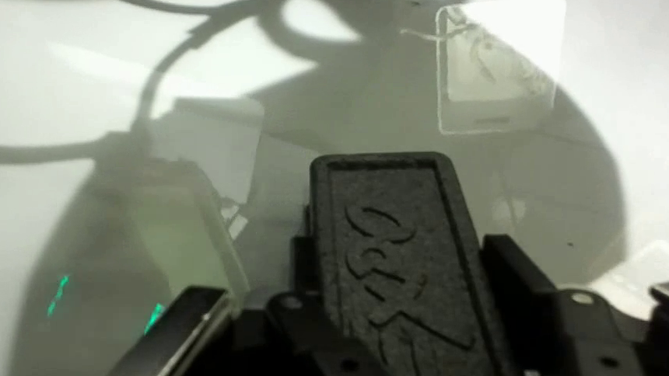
In this picture, how far from the camera is the dark grey rectangular block located at (411, 284)?
a. 368 mm b. 152 mm c. 98 mm d. 237 mm
b. 152 mm
Which is the closer of the two, the spot at (182, 315) or the spot at (445, 301)?
a. the spot at (445, 301) b. the spot at (182, 315)
b. the spot at (182, 315)
Tell me the distance between the camera and the spot at (355, 300).
a. 74 mm b. 147 mm
b. 147 mm
